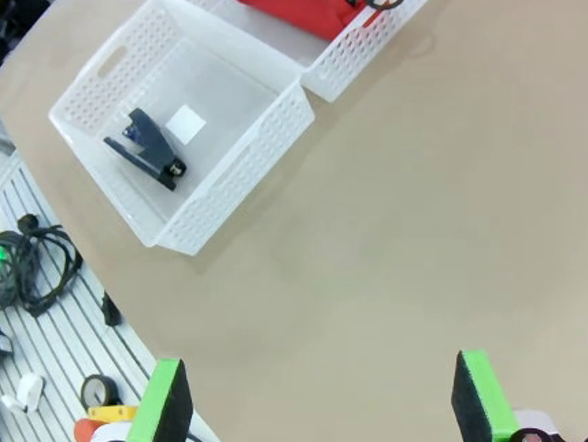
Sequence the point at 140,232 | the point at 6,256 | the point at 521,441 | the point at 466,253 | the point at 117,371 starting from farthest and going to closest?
the point at 6,256 → the point at 117,371 → the point at 140,232 → the point at 466,253 → the point at 521,441

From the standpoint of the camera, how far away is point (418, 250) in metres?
0.419

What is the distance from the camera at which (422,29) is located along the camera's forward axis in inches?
19.61

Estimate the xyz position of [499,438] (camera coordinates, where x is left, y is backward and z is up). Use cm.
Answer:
(-4.3, -9.3, -4.6)

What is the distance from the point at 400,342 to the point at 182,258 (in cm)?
24.1

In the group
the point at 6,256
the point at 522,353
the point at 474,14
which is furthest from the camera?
the point at 6,256

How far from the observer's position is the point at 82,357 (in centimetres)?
69.3

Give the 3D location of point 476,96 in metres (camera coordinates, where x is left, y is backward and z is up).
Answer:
(-0.174, -0.447, 0.120)

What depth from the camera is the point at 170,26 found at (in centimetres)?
61.9

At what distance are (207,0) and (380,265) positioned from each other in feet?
1.440

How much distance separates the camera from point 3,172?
94.4 cm

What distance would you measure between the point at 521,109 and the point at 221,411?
39.7 centimetres

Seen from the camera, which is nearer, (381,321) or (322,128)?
(381,321)

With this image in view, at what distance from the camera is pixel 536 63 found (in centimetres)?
43.5

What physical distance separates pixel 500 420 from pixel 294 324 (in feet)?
1.148

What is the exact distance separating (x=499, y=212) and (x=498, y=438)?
0.342 metres

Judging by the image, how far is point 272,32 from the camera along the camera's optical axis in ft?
1.892

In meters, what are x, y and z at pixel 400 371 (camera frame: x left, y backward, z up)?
(-0.087, -0.390, -0.123)

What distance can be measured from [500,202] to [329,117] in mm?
194

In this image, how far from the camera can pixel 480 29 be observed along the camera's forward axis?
0.471m

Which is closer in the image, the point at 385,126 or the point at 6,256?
the point at 385,126

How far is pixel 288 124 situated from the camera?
0.475m

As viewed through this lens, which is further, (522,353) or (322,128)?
(322,128)
